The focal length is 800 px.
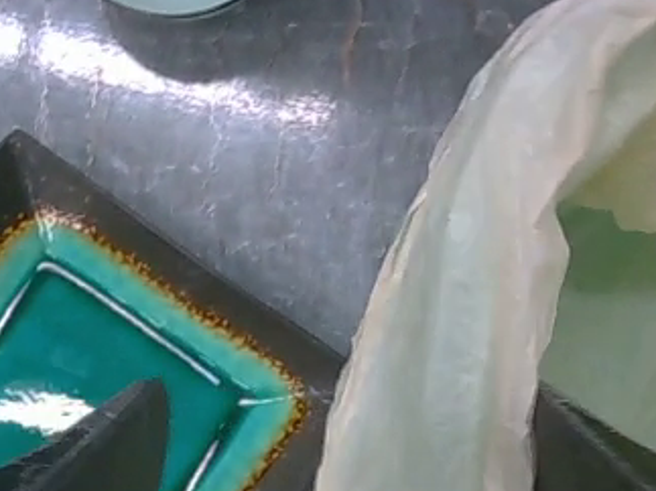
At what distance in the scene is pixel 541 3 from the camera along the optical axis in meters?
0.41

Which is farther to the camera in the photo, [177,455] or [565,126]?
[177,455]

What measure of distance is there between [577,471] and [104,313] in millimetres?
306

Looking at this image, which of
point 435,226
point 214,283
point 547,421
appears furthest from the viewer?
point 214,283

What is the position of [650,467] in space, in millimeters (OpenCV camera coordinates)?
(41, 28, 99)

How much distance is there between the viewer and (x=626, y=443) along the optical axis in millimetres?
110

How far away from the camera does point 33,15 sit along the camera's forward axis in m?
0.40

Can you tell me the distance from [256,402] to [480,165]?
10.26 inches

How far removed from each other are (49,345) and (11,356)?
0.062 ft

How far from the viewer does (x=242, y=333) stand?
0.38m

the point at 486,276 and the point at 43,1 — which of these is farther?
the point at 43,1

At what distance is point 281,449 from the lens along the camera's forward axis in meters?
0.38

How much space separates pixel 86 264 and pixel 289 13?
159mm

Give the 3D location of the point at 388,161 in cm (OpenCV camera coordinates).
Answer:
(3.1, -4.2, 40.5)

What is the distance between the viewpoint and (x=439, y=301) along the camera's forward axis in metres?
0.14

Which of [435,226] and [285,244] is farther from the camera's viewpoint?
[285,244]

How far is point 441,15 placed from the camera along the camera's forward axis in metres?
0.41

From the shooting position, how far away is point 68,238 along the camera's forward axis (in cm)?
37.7

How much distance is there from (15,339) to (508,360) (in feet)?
1.00

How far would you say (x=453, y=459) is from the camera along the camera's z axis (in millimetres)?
136

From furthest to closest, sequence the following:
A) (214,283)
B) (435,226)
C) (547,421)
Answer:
(214,283) → (435,226) → (547,421)

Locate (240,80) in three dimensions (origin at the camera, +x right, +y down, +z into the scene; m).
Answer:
(-0.043, -0.082, 0.402)

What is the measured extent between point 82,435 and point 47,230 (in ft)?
0.92
